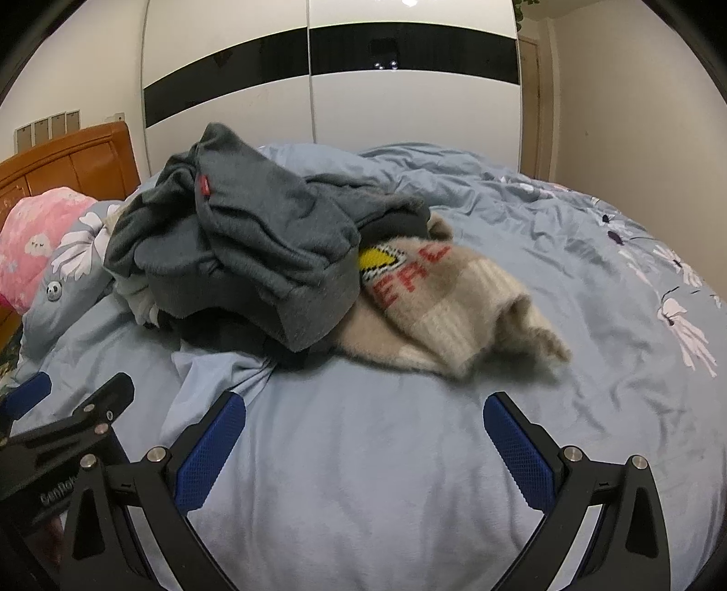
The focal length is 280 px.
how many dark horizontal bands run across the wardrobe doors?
just one
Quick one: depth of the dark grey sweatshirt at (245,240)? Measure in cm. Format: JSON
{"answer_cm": 18.2}
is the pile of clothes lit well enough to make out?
yes, the light is soft and even enough to see the clothes clearly.
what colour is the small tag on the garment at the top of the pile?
red
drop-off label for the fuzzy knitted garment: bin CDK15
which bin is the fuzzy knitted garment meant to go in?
it should go in bin CDK15.
